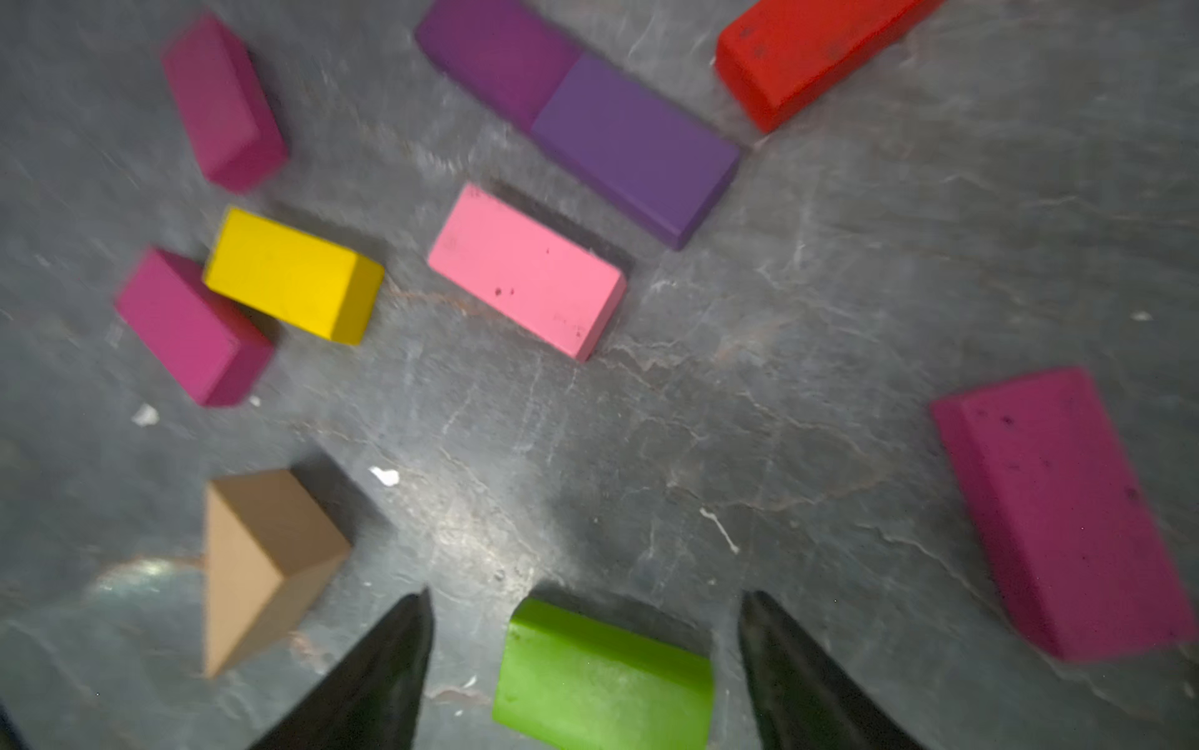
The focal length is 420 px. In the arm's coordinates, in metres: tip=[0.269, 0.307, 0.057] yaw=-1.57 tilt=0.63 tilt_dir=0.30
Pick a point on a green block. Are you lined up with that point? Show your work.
Green block: pixel (597, 689)
Spot straight below the gripper: (615, 561)
Error right in the image ~ -0.004 m
Error up in the image ~ -0.029 m
Image right, in the arm's axes = (cos(yaw), sin(yaw)) = (cos(-1.57), sin(-1.57)) = (0.001, -1.000)
Image up, in the arm's axes = (-sin(yaw), cos(yaw)) = (1.000, 0.001)
Move = error right * image right + error up * image up = -0.004 * (0.001, -1.000) + (-0.029) * (1.000, 0.001) = (-0.029, 0.004) m
Target = tip + move = (0.269, 0.307) + (-0.029, 0.004) = (0.240, 0.311) m
Length of the move = sqrt((-0.029)**2 + 0.004**2) = 0.029 m
Lined up (within 0.02 m)? 0.029 >= 0.02, so no
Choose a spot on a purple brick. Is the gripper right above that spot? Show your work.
Purple brick: pixel (630, 144)
Spot straight below the gripper: (615, 561)
Error right in the image ~ 0.007 m
Error up in the image ~ 0.119 m
Image right, in the arm's axes = (cos(yaw), sin(yaw)) = (cos(-1.57), sin(-1.57)) = (0.001, -1.000)
Image up, in the arm's axes = (-sin(yaw), cos(yaw)) = (1.000, 0.001)
Move = error right * image right + error up * image up = 0.007 * (0.001, -1.000) + 0.119 * (1.000, 0.001) = (0.119, -0.007) m
Target = tip + move = (0.269, 0.307) + (0.119, -0.007) = (0.388, 0.300) m
Length of the move = sqrt(0.119**2 + (-0.007)**2) = 0.119 m
Lined up (within 0.02 m)? 0.119 >= 0.02, so no
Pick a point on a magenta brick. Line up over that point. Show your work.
Magenta brick: pixel (189, 324)
Spot straight below the gripper: (615, 561)
Error right in the image ~ -0.159 m
Error up in the image ~ 0.074 m
Image right, in the arm's axes = (cos(yaw), sin(yaw)) = (cos(-1.57), sin(-1.57)) = (0.001, -1.000)
Image up, in the arm's axes = (-sin(yaw), cos(yaw)) = (1.000, 0.001)
Move = error right * image right + error up * image up = -0.159 * (0.001, -1.000) + 0.074 * (1.000, 0.001) = (0.074, 0.159) m
Target = tip + move = (0.269, 0.307) + (0.074, 0.159) = (0.343, 0.466) m
Length of the move = sqrt(0.074**2 + 0.159**2) = 0.175 m
Lined up to begin with (within 0.02 m)? 0.175 >= 0.02, so no
